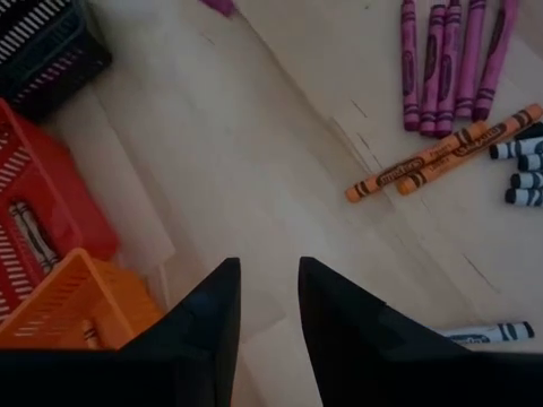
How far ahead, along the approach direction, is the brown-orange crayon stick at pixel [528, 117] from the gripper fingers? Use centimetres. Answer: Looks like 10.6 cm.
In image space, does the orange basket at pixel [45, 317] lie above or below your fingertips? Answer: In the image, the orange basket at pixel [45, 317] is below the fingertips.
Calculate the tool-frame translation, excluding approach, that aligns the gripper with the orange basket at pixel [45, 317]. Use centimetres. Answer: In gripper coordinates, pointing the fingers straight at the orange basket at pixel [45, 317] calls for a shift of 14.5 cm to the left and 11.0 cm down.
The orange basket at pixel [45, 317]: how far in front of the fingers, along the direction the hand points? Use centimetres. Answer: About 11.9 cm, forward only.
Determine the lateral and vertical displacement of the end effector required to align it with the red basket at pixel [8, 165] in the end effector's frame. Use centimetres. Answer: In the gripper's frame, pointing the fingers straight at the red basket at pixel [8, 165] calls for a shift of 21.1 cm to the left and 2.5 cm down.
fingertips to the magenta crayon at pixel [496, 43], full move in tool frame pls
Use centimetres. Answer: Using the gripper's own axes, the move from the fingertips to the magenta crayon at pixel [496, 43] is 13.8 cm to the right, 6.9 cm up and 13.2 cm forward.
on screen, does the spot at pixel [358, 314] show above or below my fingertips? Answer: The spot at pixel [358, 314] appears below the fingertips in the image.
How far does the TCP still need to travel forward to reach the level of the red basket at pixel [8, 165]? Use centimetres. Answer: The red basket at pixel [8, 165] is 22.0 cm ahead.
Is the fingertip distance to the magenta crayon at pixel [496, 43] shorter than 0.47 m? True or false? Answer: true
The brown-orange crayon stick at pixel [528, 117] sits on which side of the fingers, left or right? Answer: Right!
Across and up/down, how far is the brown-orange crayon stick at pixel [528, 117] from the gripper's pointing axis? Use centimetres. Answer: The alignment correction needed for the brown-orange crayon stick at pixel [528, 117] in the gripper frame is 14.8 cm to the right and 3.1 cm up.
